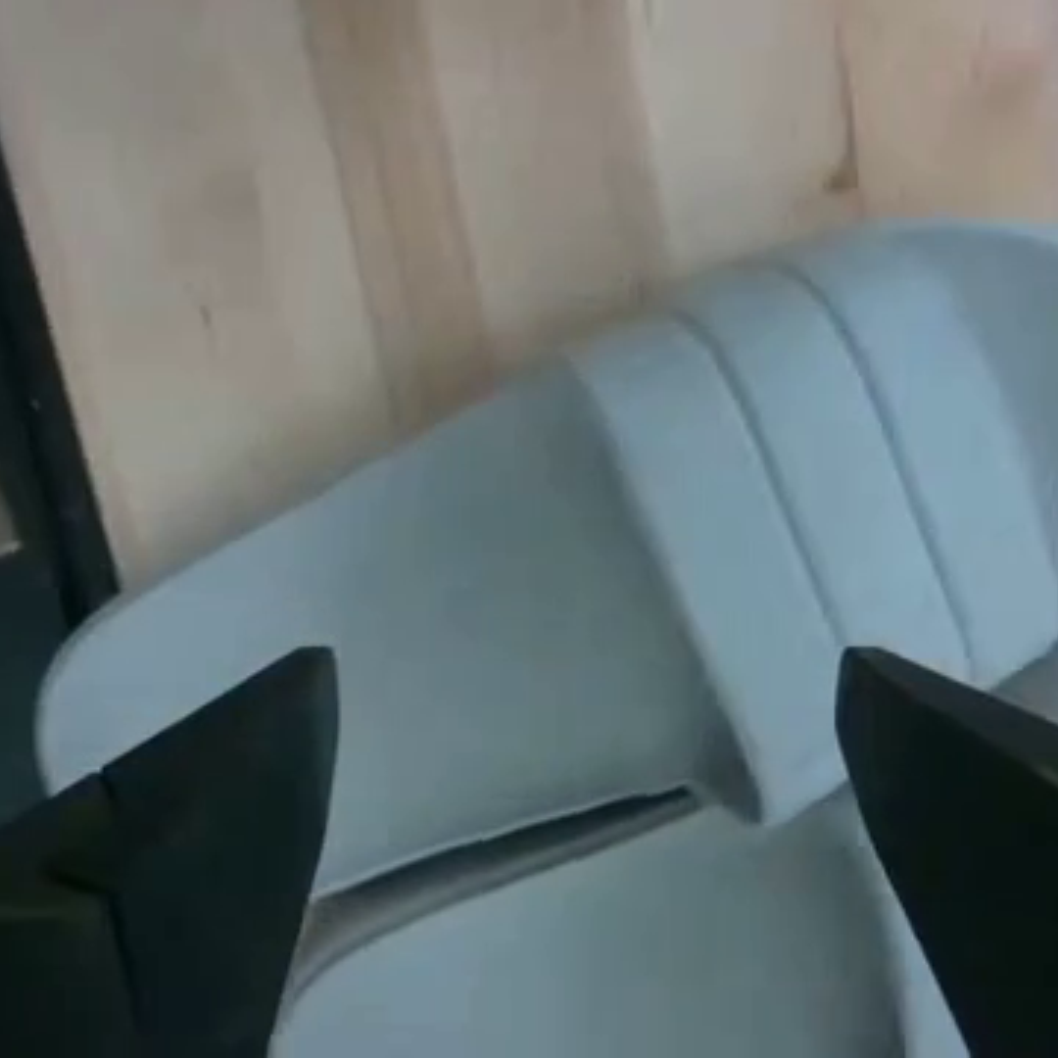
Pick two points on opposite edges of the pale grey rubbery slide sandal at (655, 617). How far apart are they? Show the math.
True span ~ 9.2 cm
Endpoints: (522, 379), (769, 820)
Apparent span = sqrt((769 - 522)**2 + (820 - 379)**2) = 505 px
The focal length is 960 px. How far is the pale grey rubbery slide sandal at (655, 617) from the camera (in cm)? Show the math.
Distance = focal length * true span / apparent span = 960 * 9.2 / 505 = 17.5 cm
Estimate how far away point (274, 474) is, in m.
0.220
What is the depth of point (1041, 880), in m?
0.073
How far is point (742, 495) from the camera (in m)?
0.165
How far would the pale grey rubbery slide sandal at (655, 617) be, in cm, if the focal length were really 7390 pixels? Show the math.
Distance = focal length * true span / apparent span = 7390 * 9.2 / 505 = 134.6 cm
